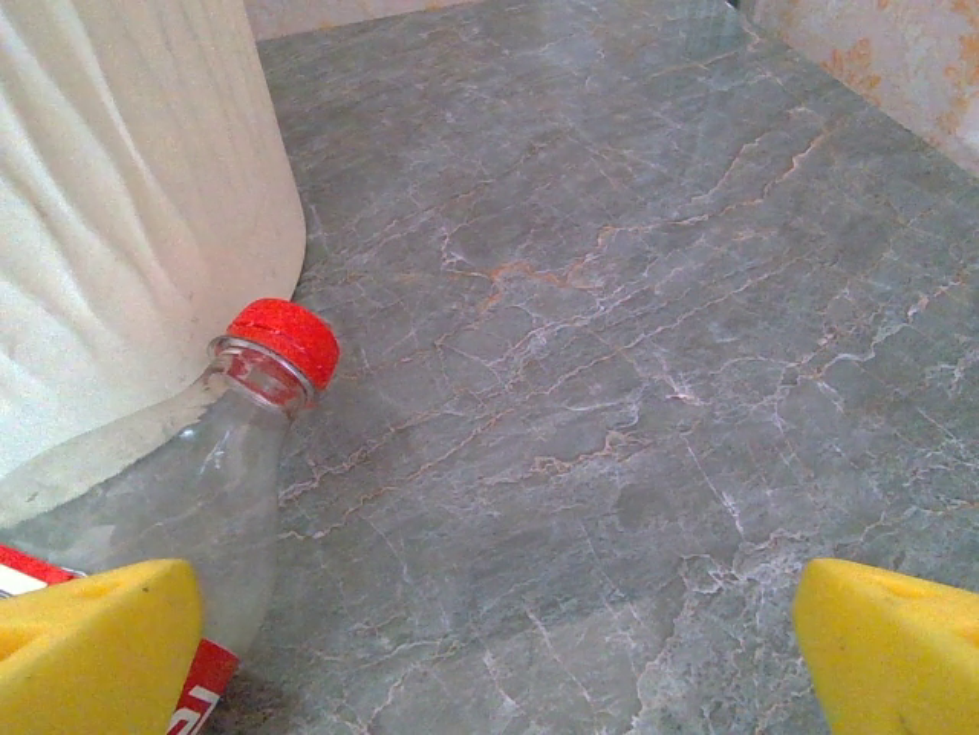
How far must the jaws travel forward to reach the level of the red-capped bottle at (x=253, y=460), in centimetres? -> It's 5.5 cm.
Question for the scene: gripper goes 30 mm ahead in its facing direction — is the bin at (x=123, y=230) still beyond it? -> Yes
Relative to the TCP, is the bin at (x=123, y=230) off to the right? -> No
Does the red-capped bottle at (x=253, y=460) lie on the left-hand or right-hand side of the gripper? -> left
